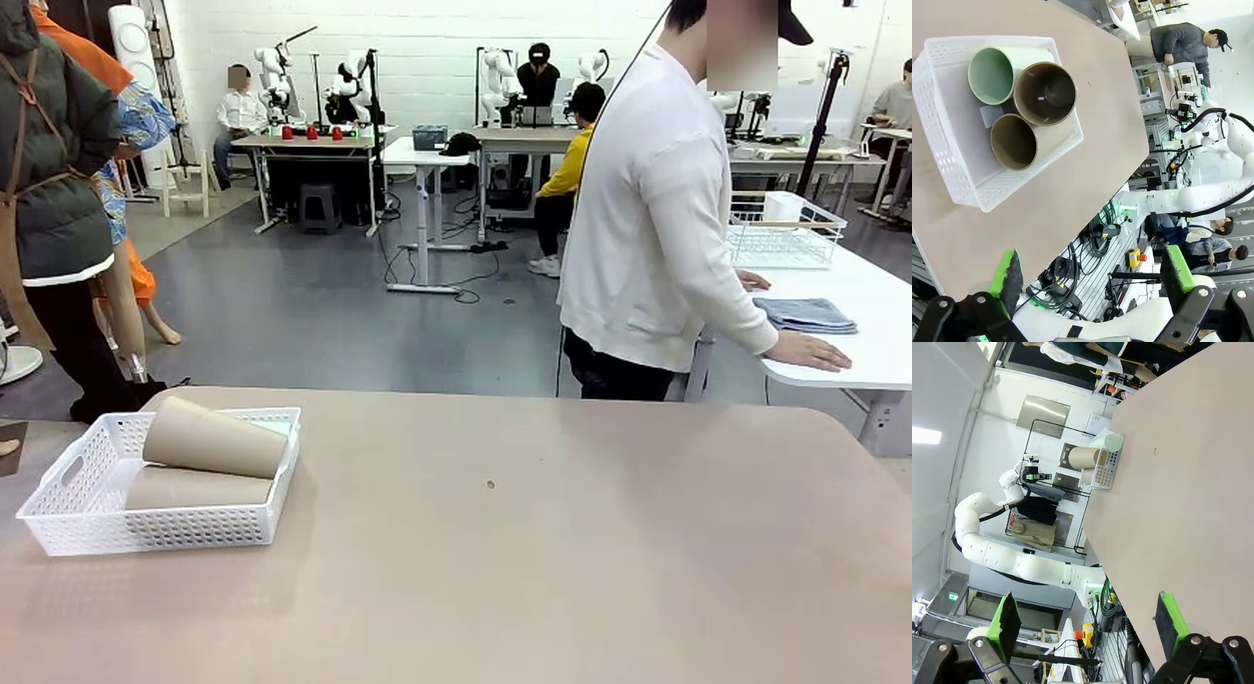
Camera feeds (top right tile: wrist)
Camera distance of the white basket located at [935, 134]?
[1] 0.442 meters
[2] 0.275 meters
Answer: [2] 0.275 meters
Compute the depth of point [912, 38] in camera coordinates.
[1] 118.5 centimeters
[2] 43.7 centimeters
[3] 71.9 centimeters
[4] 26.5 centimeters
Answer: [4] 26.5 centimeters
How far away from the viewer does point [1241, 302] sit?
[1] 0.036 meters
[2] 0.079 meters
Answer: [2] 0.079 meters
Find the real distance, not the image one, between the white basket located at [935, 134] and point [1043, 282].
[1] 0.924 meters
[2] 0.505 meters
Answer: [2] 0.505 meters
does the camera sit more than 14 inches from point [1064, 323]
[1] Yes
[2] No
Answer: [1] Yes
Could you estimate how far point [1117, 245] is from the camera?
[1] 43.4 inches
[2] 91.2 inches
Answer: [1] 43.4 inches
